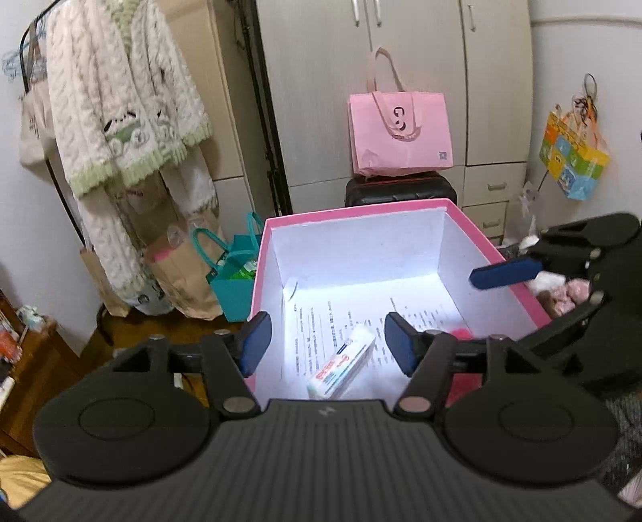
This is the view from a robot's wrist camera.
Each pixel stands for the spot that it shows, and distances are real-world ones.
Euclidean distance the spot at x=147, y=305 to the spot at x=345, y=49 - 1183 millimetres
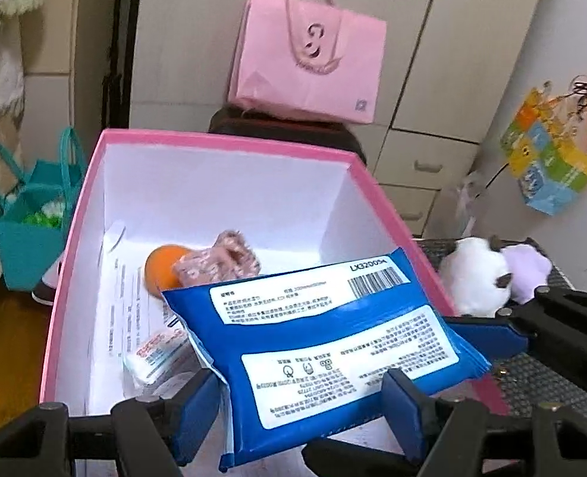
Euclidean distance the spot at x=385, y=68 to the spot at x=3, y=338 - 1218 millimetres
